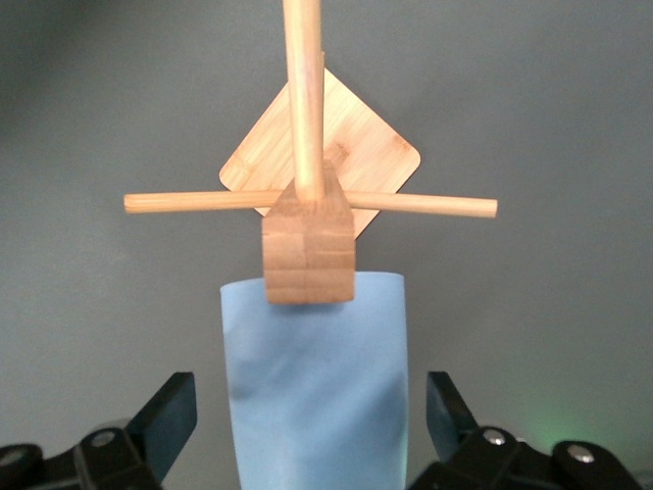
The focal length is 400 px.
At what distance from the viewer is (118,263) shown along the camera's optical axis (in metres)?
0.457

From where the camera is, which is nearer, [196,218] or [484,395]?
[196,218]

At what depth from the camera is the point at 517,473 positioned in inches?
3.77

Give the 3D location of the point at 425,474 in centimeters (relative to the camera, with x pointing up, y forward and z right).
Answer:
(-4.9, 8.5, 2.1)

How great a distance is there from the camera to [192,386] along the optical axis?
150 mm

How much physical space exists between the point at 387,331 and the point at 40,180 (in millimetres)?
459

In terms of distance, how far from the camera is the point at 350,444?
13.7 centimetres

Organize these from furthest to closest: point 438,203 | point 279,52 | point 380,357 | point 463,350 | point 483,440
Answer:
point 463,350
point 279,52
point 438,203
point 380,357
point 483,440

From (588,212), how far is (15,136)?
2.106 feet

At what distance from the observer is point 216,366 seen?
0.493m

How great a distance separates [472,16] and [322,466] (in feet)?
1.421

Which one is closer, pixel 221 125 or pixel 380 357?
pixel 380 357

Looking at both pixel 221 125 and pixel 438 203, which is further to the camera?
pixel 221 125

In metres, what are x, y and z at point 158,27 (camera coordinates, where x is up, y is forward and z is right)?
(0.222, 0.396, -0.173)

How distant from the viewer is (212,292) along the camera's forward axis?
0.468 meters

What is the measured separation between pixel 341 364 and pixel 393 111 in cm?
34.6

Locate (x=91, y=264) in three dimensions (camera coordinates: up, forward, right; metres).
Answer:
(-0.021, 0.457, -0.278)

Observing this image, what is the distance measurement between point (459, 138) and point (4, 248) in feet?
1.741

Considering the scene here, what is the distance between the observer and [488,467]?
0.306 feet

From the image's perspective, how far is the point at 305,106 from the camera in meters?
0.114

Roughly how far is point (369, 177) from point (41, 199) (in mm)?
367

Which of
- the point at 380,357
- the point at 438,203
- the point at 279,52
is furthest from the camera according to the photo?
the point at 279,52

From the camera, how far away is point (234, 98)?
414 millimetres
